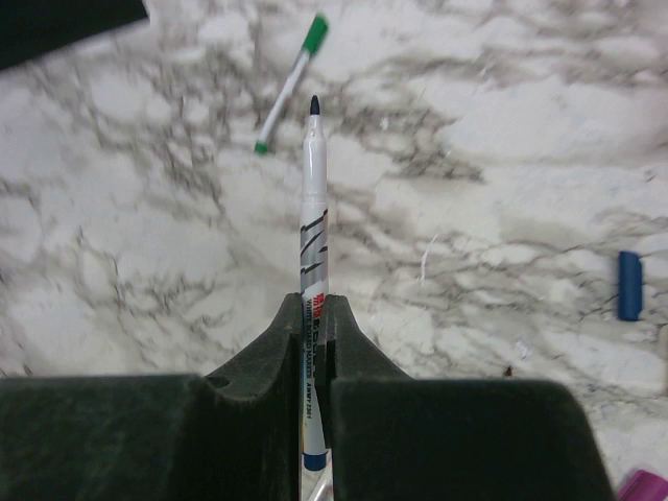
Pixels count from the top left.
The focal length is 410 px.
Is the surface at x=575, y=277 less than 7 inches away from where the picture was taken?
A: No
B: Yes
A: No
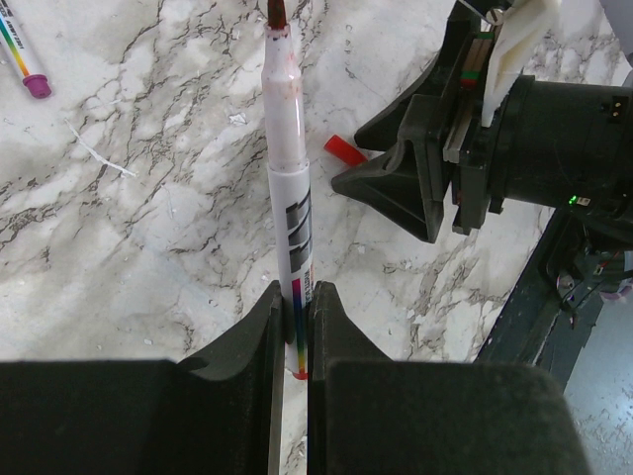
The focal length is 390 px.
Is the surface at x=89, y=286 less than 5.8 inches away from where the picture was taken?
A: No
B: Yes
A: No
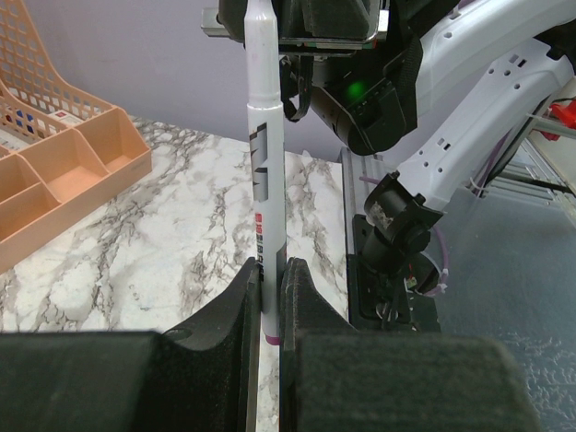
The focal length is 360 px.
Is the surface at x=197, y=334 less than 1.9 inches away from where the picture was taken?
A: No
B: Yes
A: No
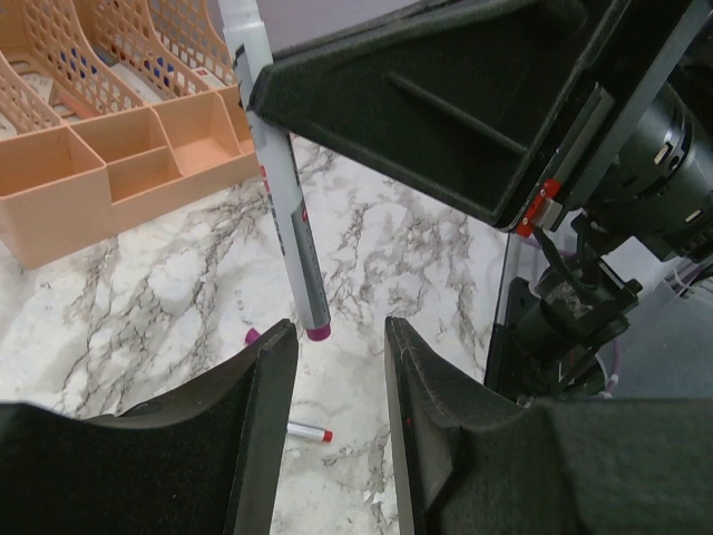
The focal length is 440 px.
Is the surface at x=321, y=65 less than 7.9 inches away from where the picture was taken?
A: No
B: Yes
B: Yes
